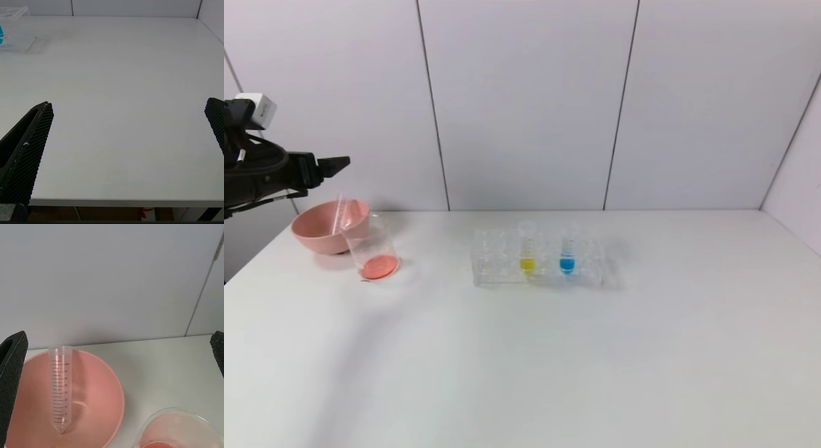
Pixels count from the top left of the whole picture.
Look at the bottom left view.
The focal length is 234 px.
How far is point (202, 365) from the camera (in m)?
0.384
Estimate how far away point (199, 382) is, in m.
0.365
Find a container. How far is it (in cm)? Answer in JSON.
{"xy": [182, 441], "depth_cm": 29.2}
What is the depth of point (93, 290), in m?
0.321
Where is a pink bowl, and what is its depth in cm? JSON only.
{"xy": [98, 398], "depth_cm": 32.2}
